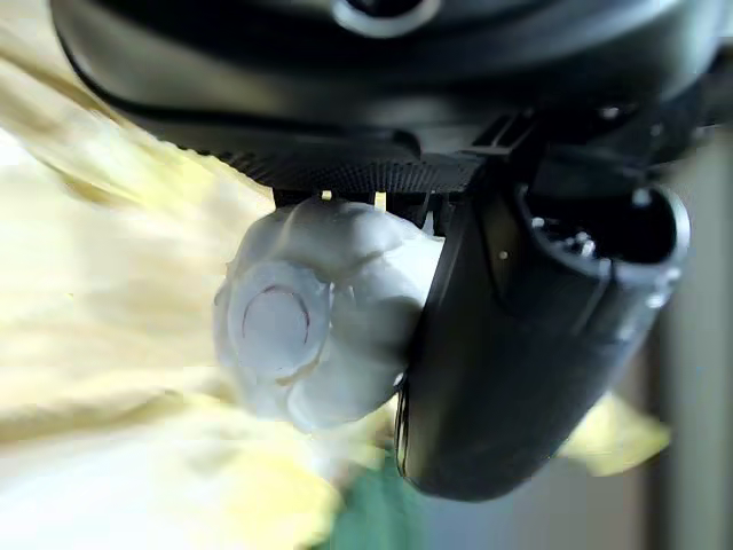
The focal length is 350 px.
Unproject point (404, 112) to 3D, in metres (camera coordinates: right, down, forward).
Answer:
(0.003, -0.024, 0.048)

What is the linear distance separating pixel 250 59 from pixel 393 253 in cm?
5.3

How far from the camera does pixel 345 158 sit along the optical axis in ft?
0.202

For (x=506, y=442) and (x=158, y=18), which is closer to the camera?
(x=158, y=18)

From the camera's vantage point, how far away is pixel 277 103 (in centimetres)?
4.7

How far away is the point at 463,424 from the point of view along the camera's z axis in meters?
0.065

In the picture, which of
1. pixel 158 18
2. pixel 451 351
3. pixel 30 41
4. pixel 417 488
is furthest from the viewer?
pixel 30 41

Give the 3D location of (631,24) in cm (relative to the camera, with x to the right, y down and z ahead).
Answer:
(2.6, -2.7, 3.6)

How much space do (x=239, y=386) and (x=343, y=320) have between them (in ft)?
0.133

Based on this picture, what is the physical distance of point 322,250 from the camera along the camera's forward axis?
87 millimetres

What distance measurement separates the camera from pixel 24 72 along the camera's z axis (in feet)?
0.450

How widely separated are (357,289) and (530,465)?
0.051 metres

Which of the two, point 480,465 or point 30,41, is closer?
point 480,465

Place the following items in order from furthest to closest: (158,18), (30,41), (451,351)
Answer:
(30,41) > (451,351) > (158,18)

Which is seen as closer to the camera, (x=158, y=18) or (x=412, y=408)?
(x=158, y=18)

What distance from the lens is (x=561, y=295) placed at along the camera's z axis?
4.6cm

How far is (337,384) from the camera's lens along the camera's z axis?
84 millimetres

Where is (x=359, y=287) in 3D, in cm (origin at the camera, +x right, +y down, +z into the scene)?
(-0.6, 0.0, 8.3)

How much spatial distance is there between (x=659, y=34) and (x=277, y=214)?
0.274ft

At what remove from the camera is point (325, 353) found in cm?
8.3

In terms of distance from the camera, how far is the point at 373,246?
3.47 inches

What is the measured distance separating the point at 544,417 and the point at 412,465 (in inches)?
1.43
